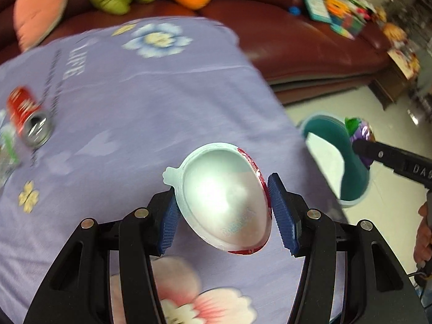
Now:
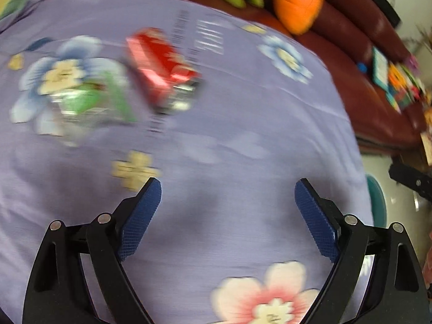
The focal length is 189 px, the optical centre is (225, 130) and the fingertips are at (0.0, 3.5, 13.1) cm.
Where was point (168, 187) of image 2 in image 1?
[43, 202]
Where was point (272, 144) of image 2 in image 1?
[126, 133]
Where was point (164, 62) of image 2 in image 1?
[18, 113]
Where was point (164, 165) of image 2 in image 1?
[40, 186]
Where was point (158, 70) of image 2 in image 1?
[16, 121]
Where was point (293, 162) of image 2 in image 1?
[149, 142]
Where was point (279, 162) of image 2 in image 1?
[133, 148]
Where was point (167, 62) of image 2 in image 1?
[18, 112]
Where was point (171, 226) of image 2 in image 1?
[52, 233]
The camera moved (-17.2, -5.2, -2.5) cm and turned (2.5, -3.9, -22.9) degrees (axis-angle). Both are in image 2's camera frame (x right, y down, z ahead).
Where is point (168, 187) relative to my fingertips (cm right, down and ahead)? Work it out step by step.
Match in image 1: (43, 202)
Lens distortion: too large to triangulate
Estimated depth ~ 17.3 cm
Right of the camera ~ -5.6 cm
Down from the camera ~ 5.5 cm
From the fingertips = (right, down, depth) - fingertips = (-5.6, 5.5, 17.3) - (0.0, 3.5, 13.1) = (-5.6, 2.0, 4.2) cm
Would the fingertips close on that exact spot? no
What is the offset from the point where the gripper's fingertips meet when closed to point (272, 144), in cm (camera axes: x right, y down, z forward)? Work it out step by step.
Match in image 1: (126, 133)
Lens distortion: too large to triangulate
Estimated depth ~ 25.0 cm
Right of the camera ~ 6.4 cm
Down from the camera ~ 1.8 cm
From the fingertips = (right, down, depth) - fingertips = (6.4, 1.8, 25.0) - (0.0, 3.5, 13.1) = (6.4, -1.7, 11.9) cm
Would the fingertips close on that exact spot? no
